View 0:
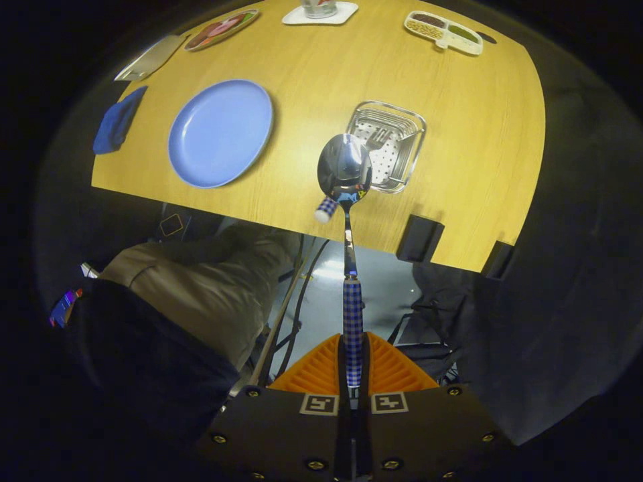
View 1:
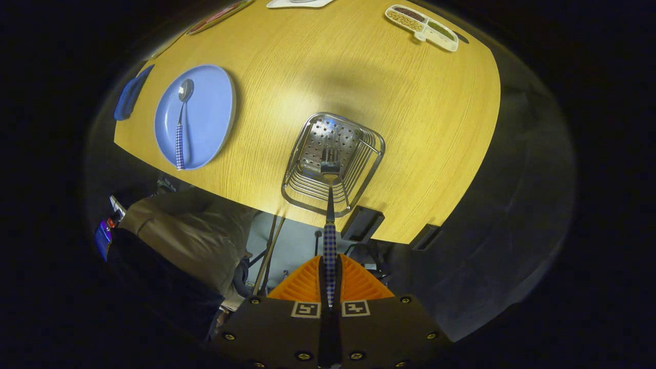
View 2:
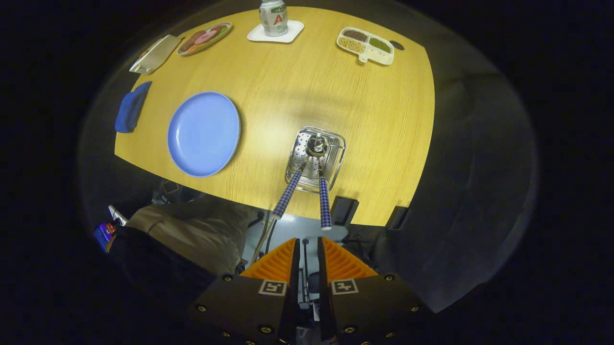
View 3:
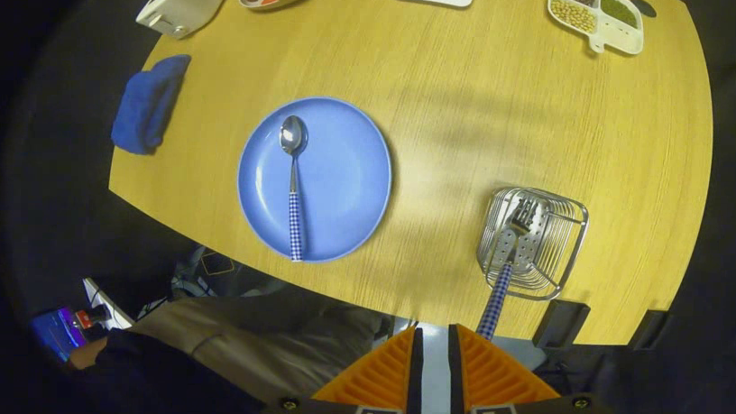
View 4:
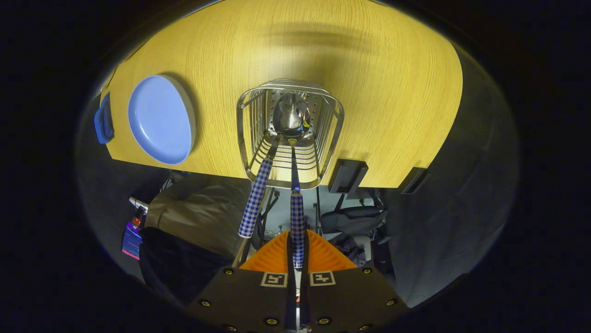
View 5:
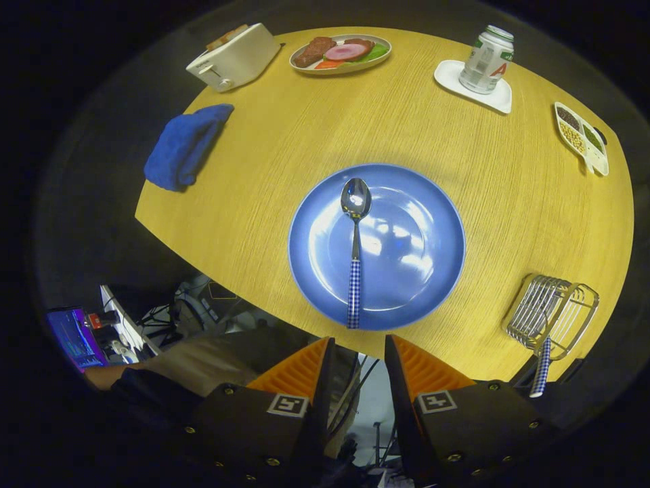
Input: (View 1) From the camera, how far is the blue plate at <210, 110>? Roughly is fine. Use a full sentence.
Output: Measured from the camera, the blue plate at <210, 110> is 187 millimetres away.
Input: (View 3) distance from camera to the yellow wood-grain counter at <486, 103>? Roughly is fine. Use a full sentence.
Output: From the lens, the yellow wood-grain counter at <486, 103> is about 308 millimetres away.
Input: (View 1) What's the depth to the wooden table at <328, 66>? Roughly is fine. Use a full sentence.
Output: The distance from the camera to the wooden table at <328, 66> is 176 millimetres.
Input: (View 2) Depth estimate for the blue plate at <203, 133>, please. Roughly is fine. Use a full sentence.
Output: From where the picture was taken, the blue plate at <203, 133> is about 270 millimetres away.
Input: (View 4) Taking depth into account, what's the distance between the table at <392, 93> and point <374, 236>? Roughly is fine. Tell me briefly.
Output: From the table at <392, 93> to point <374, 236> it is 1153 millimetres.
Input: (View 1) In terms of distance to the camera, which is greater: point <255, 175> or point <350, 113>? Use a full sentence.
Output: From the camera's viewpoint, the farther of point <255, 175> and point <350, 113> is point <255, 175>.
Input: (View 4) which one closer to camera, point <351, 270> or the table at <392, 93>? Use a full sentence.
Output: Between point <351, 270> and the table at <392, 93>, the lens is nearest to point <351, 270>.
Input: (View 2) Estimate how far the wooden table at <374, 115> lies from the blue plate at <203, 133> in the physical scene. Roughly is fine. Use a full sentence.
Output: The straight-line distance between the blue plate at <203, 133> and the wooden table at <374, 115> is 372 millimetres.
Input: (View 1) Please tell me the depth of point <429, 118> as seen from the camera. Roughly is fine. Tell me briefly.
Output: The camera is separated from point <429, 118> by 211 millimetres.
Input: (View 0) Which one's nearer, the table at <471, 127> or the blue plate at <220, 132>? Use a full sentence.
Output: In the depth comparison of the table at <471, 127> and the blue plate at <220, 132>, the closer one is the table.
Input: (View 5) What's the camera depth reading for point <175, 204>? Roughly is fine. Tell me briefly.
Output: Looking through the camera, point <175, 204> is about 356 millimetres away.
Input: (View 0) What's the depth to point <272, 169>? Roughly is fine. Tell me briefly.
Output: In camera coordinates, point <272, 169> has a depth of 308 millimetres.
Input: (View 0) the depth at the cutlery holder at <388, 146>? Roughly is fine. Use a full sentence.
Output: The camera is separated from the cutlery holder at <388, 146> by 268 millimetres.
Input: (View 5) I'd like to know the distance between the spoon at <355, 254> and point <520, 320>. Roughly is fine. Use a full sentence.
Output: Point <520, 320> lies at a distance from the spoon at <355, 254> of about 232 millimetres.
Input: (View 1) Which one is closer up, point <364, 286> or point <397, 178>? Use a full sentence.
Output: Of point <364, 286> and point <397, 178>, nearest the camera position is point <364, 286>.
